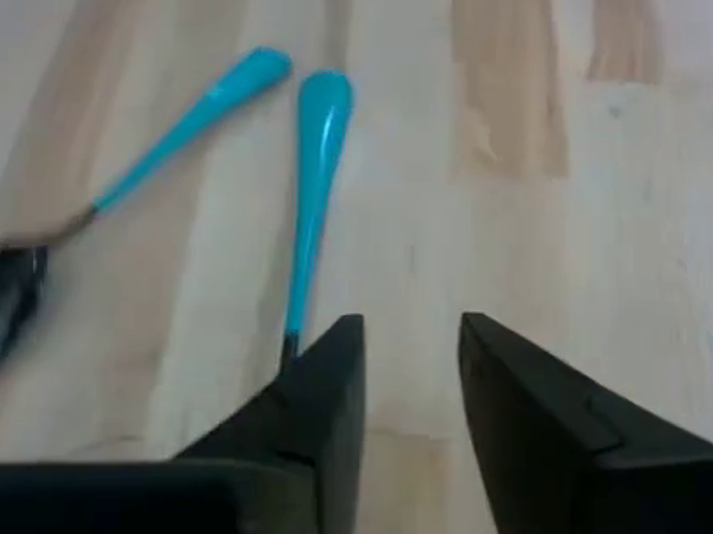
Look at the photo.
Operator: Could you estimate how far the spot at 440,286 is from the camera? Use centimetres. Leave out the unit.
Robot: 18.9
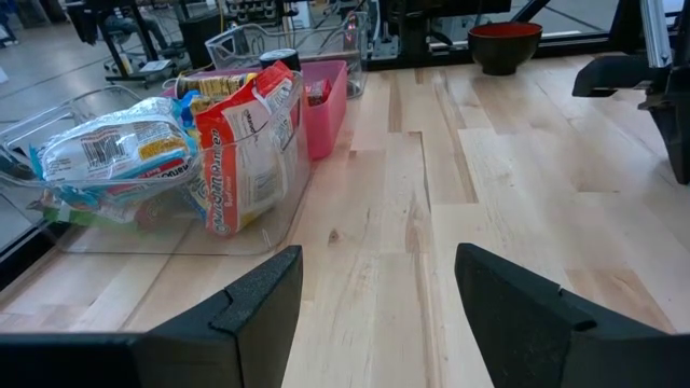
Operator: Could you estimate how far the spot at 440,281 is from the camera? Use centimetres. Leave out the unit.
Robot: 24.9
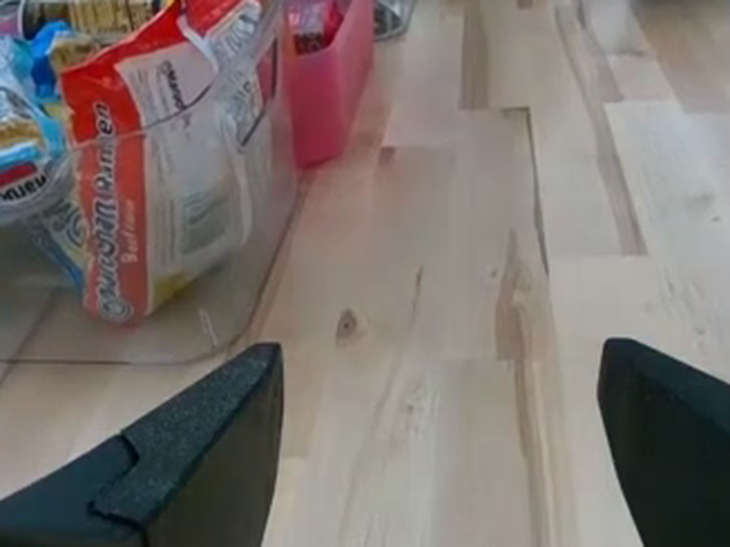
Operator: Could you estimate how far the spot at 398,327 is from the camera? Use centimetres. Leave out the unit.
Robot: 29.7
